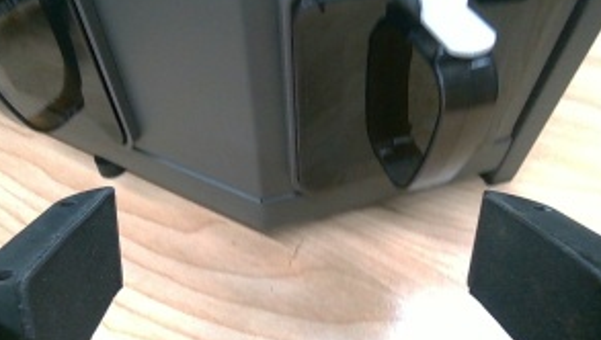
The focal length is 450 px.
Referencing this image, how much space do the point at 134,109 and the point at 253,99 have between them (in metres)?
0.059

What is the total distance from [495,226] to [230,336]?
0.112m

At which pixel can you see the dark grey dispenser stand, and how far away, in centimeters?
(232, 66), 12.3 centimeters

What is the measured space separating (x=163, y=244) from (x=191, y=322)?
0.039m

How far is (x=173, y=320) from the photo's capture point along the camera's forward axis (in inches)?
6.64

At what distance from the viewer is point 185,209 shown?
0.202 m

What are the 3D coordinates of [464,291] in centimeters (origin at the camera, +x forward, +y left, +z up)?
(17.3, -6.1, -4.6)

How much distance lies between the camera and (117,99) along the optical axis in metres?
0.158

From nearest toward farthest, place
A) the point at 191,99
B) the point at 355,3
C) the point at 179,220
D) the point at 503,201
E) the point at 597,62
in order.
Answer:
the point at 503,201 → the point at 355,3 → the point at 191,99 → the point at 179,220 → the point at 597,62

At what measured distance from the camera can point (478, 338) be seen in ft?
0.530

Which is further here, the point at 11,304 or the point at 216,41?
the point at 216,41

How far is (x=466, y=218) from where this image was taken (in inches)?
7.71

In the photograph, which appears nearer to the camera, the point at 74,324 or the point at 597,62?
the point at 74,324

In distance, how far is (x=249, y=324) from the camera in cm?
16.8

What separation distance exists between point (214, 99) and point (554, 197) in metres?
0.153

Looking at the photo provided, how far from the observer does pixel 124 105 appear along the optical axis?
0.528 feet

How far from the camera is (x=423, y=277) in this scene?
6.98 inches

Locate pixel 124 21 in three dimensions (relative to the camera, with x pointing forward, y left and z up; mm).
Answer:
(133, 54, 46)
